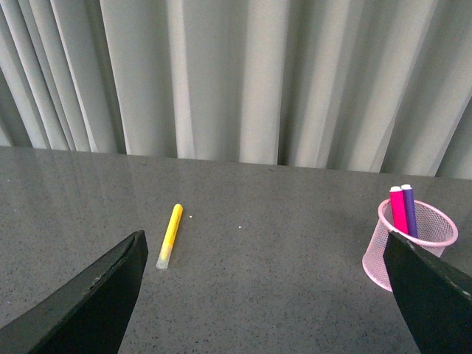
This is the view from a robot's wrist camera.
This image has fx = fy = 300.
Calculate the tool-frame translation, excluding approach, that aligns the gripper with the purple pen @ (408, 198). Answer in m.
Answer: 0.201 m to the right, then 0.126 m down
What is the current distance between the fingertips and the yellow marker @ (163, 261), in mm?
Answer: Roughly 336 mm
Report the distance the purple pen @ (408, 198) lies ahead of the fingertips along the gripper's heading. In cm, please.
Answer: Roughly 21.8 cm
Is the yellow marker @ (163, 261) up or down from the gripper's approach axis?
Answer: Down
